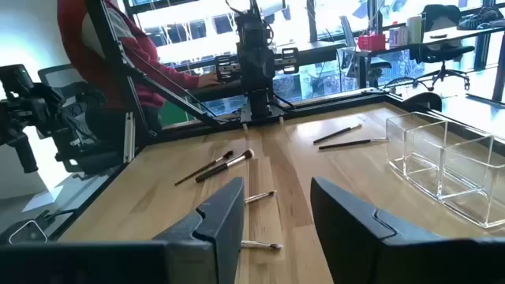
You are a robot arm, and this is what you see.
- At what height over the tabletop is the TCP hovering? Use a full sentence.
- The fingertips are 18.5 centimeters off the tabletop.
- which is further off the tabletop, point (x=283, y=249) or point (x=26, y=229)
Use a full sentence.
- Of point (x=283, y=249) and point (x=26, y=229), point (x=26, y=229) is higher.
